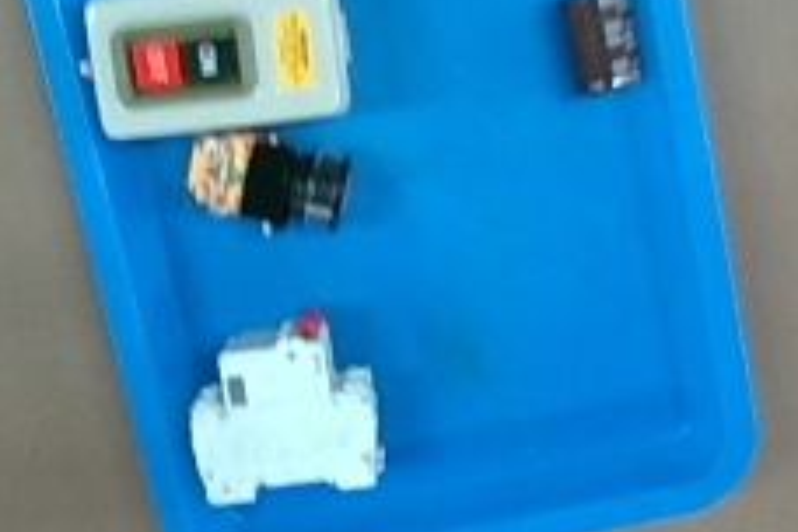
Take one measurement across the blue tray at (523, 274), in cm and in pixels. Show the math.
Real span ≈ 26.2 cm
Opposite edges: (89, 237), (702, 108)
Span in pixels = √((702 − 89)² + (237 − 108)²) = 626 px
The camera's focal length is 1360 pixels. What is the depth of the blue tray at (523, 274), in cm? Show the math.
Depth = focal length × real span / span in pixels = 1360 × 26.2 / 626 = 56.9 cm
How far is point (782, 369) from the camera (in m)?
0.614
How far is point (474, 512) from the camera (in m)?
0.602
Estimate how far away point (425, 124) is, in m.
0.594
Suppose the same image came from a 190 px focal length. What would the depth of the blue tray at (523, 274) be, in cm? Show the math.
Depth = focal length × real span / span in pixels = 190 × 26.2 / 626 = 8.0 cm
